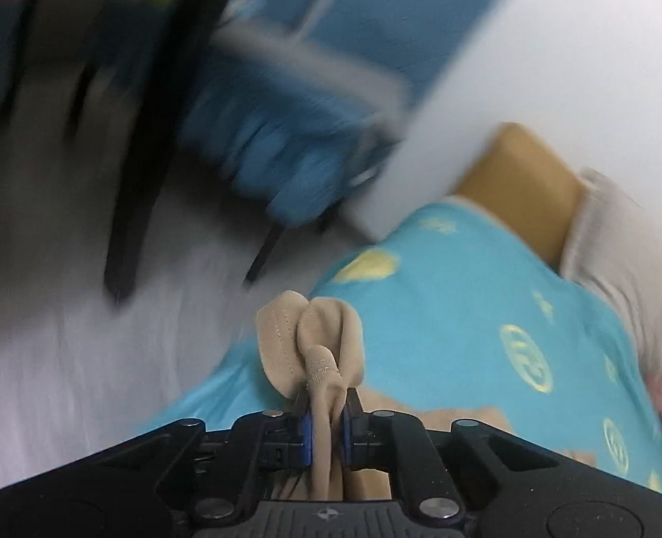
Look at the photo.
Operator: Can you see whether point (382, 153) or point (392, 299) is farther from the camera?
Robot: point (382, 153)
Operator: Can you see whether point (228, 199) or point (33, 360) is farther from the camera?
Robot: point (228, 199)
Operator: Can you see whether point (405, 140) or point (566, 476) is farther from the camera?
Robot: point (405, 140)
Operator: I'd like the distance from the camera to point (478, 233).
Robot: 51.5 cm
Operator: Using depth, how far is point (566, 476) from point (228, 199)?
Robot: 97.7 cm
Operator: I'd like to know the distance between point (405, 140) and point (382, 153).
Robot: 27.7 cm
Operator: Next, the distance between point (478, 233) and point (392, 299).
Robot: 27.4 cm
